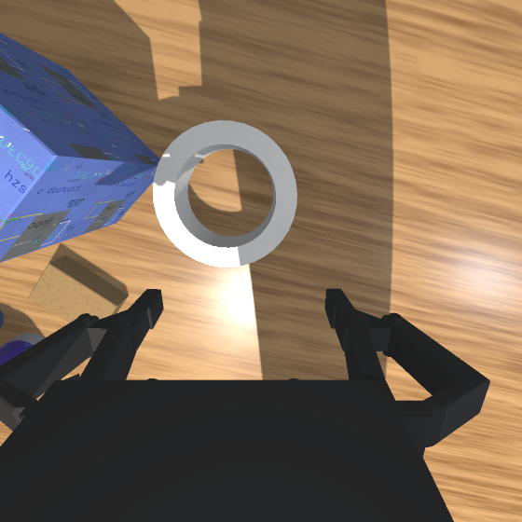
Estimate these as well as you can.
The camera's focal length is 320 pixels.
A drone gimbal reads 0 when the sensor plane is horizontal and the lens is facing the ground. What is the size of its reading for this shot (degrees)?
15 deg
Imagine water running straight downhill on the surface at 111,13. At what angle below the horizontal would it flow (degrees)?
0 deg
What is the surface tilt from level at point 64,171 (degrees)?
90 deg
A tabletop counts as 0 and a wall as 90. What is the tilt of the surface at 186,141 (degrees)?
0 deg
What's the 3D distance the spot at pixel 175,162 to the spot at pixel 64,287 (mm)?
151 millimeters
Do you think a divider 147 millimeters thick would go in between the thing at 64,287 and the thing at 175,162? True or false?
false
